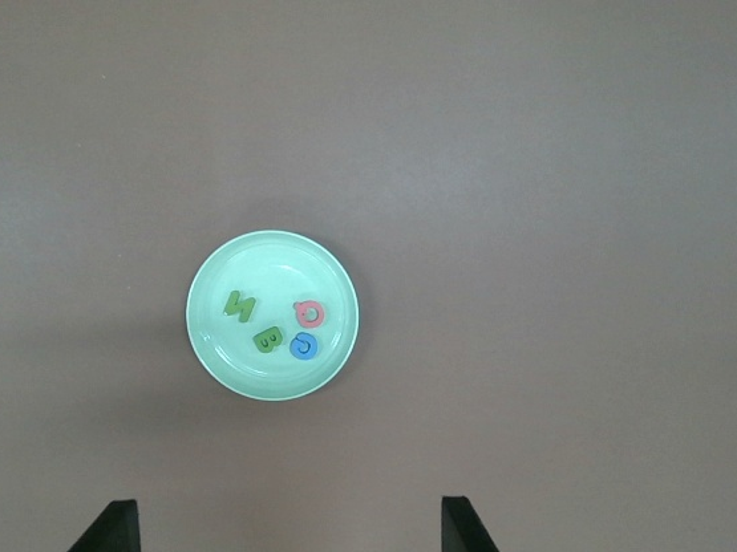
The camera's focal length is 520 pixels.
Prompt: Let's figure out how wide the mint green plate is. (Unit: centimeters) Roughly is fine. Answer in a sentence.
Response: To fit around the mint green plate, the fingers should spread 20 centimeters.

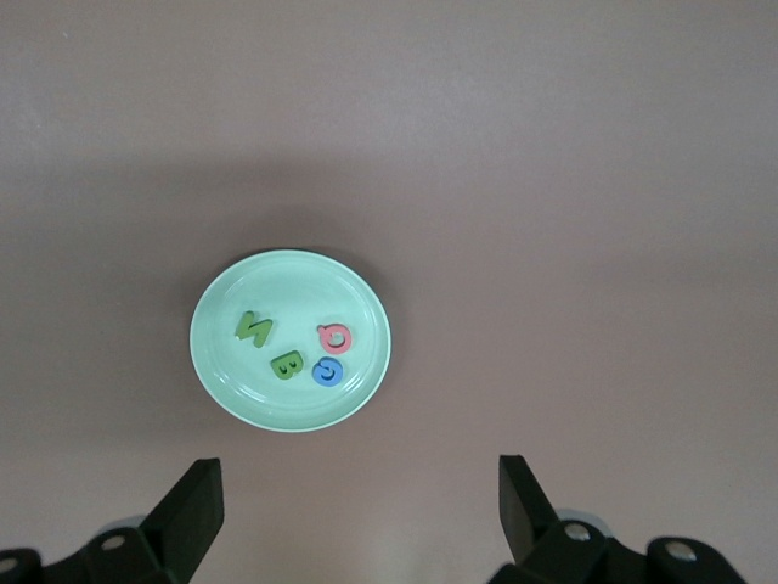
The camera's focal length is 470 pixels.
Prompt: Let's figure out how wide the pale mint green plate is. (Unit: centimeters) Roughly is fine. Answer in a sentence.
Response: To fit around the pale mint green plate, the fingers should spread 20 centimeters.

